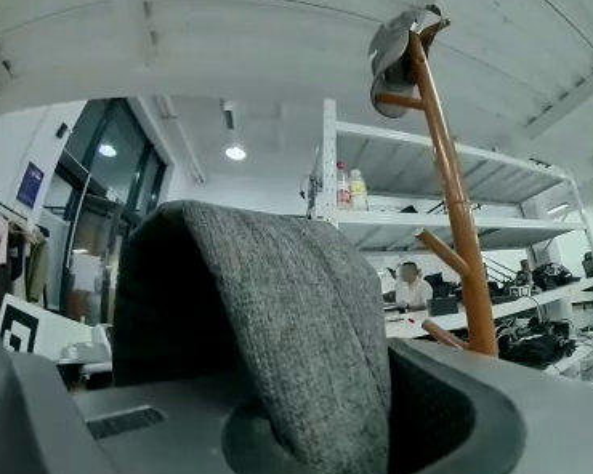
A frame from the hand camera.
What distance is the spot at (366,237) from the camera at? Measure in centimeters. Answer: 109 cm
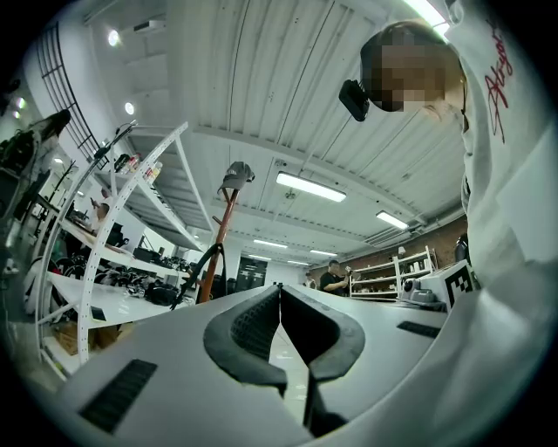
What distance is the spot at (377,180) from the camera at? Measure in centimeters. Answer: 204 cm
